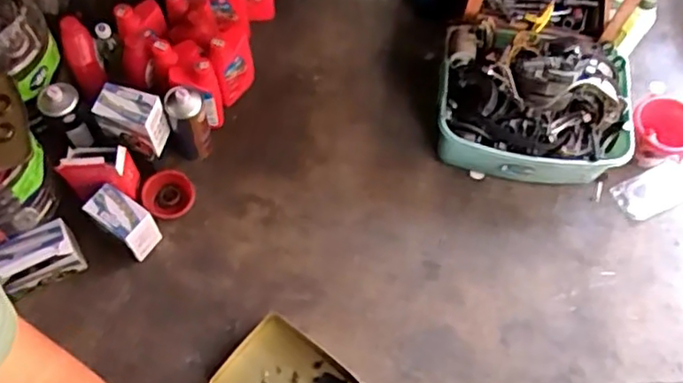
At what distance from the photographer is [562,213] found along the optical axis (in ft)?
5.30

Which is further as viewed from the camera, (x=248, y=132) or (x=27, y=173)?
(x=248, y=132)

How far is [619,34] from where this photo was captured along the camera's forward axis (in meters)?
1.61

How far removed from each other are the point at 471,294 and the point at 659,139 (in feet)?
1.96

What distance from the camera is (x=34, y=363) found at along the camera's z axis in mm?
321

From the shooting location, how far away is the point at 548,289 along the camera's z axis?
4.979 ft

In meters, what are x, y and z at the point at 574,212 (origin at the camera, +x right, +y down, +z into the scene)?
(0.588, 0.054, 1.620)

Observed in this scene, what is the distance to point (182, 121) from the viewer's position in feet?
4.80

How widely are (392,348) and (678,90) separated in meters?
1.09

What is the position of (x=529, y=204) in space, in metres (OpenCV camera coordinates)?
(0.476, 0.034, 1.622)

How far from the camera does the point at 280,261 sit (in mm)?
1521

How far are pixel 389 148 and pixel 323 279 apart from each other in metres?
0.41

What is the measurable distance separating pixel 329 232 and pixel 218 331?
40.6 centimetres

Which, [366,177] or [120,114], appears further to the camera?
[366,177]

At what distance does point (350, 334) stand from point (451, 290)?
0.27 meters

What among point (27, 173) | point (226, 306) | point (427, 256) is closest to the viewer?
point (27, 173)

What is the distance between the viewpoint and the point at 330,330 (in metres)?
1.39

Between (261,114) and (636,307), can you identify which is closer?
(636,307)

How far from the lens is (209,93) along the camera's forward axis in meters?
1.49

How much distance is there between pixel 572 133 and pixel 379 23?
2.174 ft

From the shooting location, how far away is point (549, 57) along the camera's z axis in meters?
1.50

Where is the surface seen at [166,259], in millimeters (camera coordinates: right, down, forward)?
(-412, 160, 1472)

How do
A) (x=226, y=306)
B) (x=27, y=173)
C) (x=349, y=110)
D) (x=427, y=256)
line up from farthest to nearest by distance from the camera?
(x=349, y=110)
(x=427, y=256)
(x=226, y=306)
(x=27, y=173)
